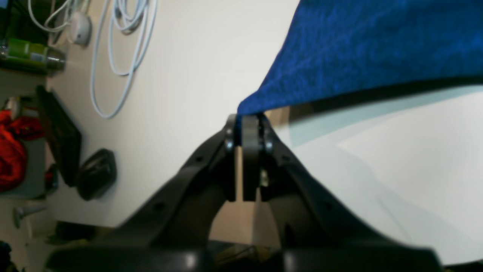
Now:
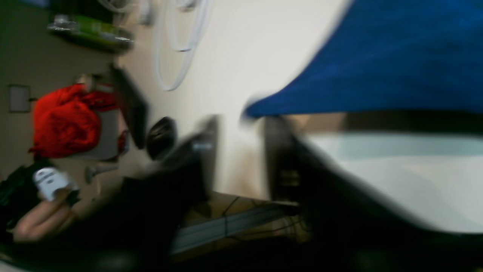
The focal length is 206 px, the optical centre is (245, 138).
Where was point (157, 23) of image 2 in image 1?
[92, 43]
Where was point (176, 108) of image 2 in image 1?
[115, 139]
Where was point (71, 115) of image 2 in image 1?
out of view
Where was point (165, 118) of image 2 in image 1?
[102, 149]
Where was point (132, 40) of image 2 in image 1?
[62, 60]
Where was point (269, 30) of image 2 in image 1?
[213, 58]
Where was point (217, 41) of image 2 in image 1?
[160, 66]
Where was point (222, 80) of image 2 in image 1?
[166, 108]
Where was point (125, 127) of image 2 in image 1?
[53, 161]
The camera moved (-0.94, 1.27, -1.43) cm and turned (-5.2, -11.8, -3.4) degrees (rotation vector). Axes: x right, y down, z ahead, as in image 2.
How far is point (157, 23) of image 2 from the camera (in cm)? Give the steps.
Match in image 1: (92, 43)
Lens distortion: small
Without the rotation = (92, 43) rotated by (5.2, 11.8, 3.4) degrees = (150, 25)
Parallax in x = 150 - 157 = -7 px, too small to triangulate
Depth by eye ≈ 44.7 cm
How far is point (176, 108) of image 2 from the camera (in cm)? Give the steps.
Match in image 1: (115, 139)
Lens distortion: small
Without the rotation = (115, 139) rotated by (5.2, 11.8, 3.4) degrees = (168, 115)
Parallax in x = 168 - 176 = -8 px, too small to triangulate
Depth by eye ≈ 37.4 cm
